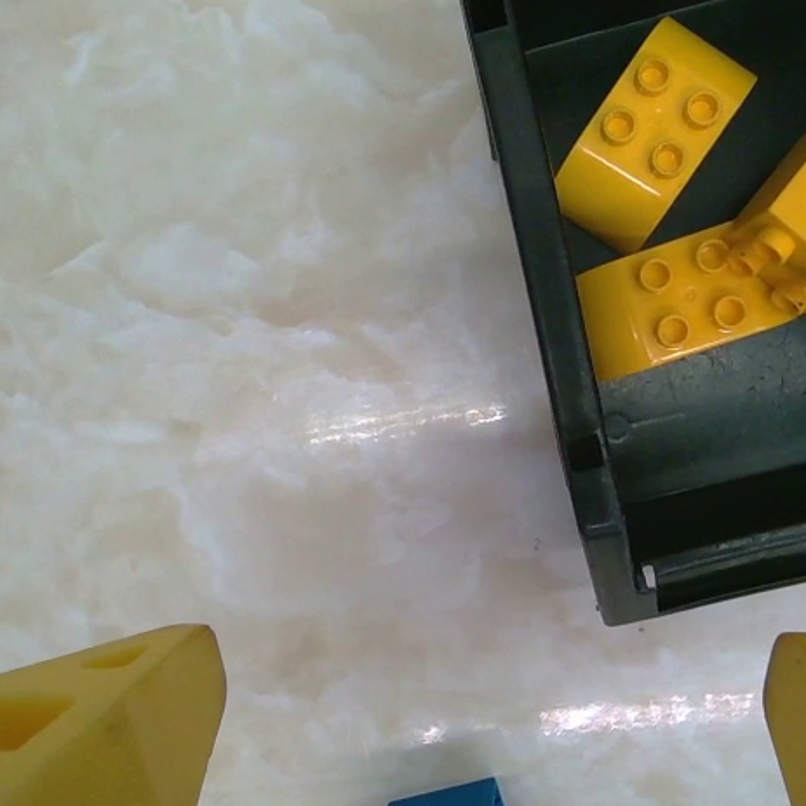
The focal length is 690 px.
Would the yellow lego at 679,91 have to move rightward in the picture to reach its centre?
no

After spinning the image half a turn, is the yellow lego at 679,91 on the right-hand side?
no

